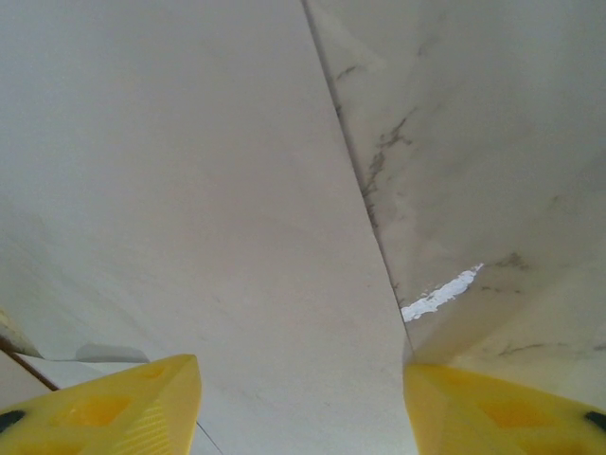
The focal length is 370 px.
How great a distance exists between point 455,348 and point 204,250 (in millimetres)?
64

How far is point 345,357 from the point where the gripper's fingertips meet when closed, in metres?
0.012

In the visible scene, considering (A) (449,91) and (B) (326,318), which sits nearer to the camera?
(A) (449,91)

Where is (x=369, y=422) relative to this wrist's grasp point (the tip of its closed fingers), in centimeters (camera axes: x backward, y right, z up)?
(-1.6, 1.9, -2.1)

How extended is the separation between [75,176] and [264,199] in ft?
0.197

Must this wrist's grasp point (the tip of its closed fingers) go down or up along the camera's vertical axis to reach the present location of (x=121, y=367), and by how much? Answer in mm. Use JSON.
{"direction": "down", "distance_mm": 25}

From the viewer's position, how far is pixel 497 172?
0.188ft

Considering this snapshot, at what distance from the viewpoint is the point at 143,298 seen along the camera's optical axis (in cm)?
12.4

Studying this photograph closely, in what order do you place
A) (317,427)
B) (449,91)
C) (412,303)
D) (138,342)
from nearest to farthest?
1. (449,91)
2. (412,303)
3. (317,427)
4. (138,342)

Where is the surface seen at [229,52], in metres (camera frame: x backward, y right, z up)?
(-0.064, -0.013, 0.031)

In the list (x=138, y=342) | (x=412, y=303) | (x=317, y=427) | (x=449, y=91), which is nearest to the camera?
(x=449, y=91)

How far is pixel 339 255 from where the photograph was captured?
7.9 centimetres

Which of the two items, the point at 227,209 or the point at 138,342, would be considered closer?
the point at 227,209

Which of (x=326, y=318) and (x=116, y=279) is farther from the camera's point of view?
(x=116, y=279)

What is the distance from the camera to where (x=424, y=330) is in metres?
0.081

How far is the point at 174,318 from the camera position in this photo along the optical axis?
0.402ft

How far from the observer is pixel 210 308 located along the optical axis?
11.0 cm

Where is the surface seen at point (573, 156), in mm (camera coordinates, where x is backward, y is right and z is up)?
(-52, 38, 10)

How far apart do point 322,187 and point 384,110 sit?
0.062 feet

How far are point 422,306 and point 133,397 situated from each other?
6.0 cm

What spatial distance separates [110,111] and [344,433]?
11.3 centimetres

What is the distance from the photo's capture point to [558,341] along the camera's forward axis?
0.069 metres

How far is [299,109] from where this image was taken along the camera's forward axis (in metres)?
0.065

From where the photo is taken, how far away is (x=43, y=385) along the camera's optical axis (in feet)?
0.755

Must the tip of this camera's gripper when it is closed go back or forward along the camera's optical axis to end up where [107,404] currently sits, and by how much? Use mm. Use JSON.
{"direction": "back", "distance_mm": 21}

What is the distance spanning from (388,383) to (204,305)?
5.6 centimetres

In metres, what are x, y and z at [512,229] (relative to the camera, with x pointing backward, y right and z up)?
(-0.061, 0.035, 0.000)
